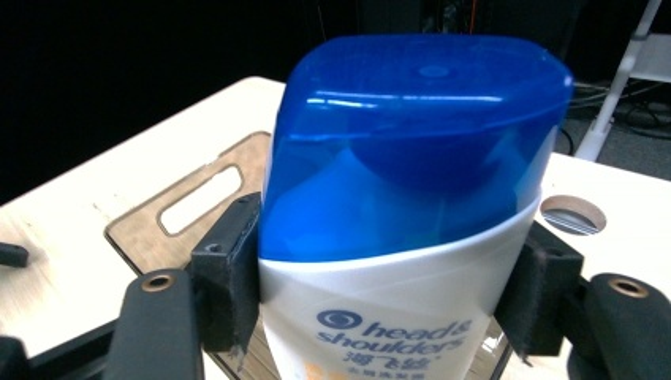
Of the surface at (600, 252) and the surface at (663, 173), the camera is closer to the surface at (600, 252).
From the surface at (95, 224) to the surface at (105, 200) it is 4.1 cm.
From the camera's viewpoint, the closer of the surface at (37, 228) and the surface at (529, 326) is the surface at (529, 326).
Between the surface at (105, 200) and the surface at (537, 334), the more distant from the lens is the surface at (105, 200).
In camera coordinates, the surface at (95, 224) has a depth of 37.8 cm.
